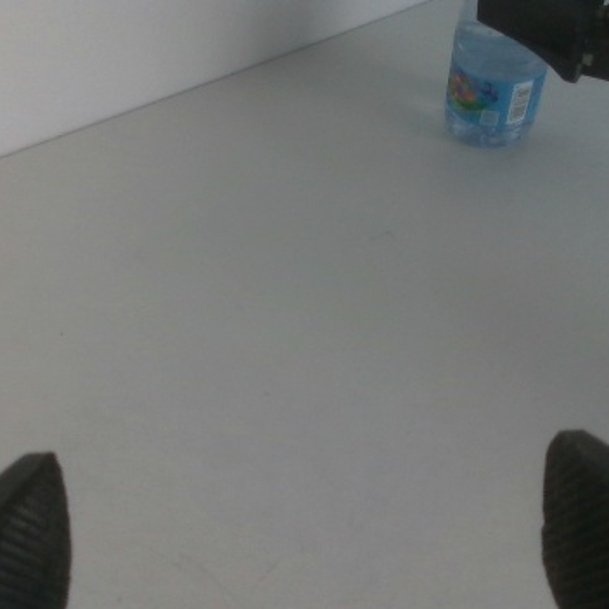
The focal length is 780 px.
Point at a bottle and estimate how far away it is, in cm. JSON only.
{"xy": [499, 73], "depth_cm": 52.8}
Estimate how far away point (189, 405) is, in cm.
45.1
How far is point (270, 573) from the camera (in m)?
0.387
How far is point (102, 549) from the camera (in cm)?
39.9
